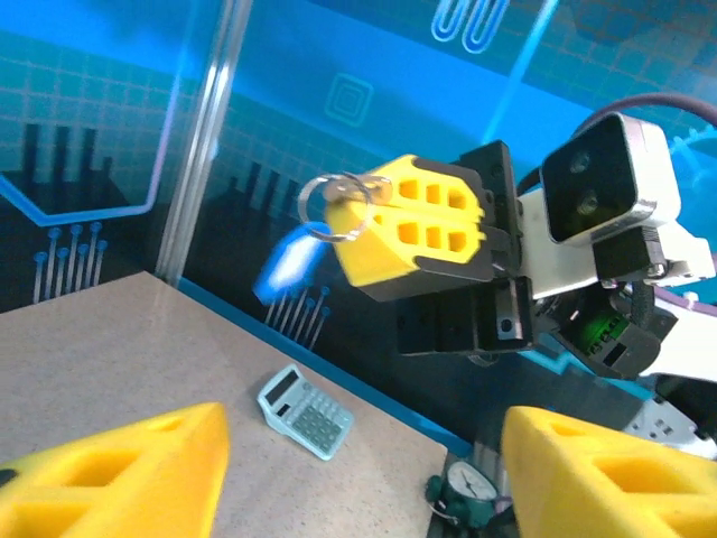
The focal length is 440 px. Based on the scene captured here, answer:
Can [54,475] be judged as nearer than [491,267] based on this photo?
Yes

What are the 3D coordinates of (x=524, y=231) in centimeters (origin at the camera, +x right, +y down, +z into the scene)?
(8.0, -1.8, 21.0)

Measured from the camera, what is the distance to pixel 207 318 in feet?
2.775

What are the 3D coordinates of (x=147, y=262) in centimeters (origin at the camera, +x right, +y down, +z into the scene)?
(-44.2, -1.1, 90.9)

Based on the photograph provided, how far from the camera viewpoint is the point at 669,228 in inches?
6.28

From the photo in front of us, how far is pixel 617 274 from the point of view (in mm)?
164

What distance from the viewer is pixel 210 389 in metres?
0.682

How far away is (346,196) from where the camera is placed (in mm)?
160

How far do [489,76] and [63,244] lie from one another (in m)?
0.730

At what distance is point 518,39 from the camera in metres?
0.646

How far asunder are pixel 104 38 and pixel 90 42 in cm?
2.2

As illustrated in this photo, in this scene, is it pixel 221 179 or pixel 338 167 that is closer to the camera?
pixel 338 167

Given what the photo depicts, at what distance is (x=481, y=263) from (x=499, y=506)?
1.865 ft

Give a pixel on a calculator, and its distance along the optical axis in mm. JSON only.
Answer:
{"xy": [305, 411], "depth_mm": 682}

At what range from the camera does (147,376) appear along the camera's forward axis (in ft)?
2.154

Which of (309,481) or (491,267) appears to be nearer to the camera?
(491,267)

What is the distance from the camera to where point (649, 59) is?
59.9 cm

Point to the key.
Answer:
(287, 259)

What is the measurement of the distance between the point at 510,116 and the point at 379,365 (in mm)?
501
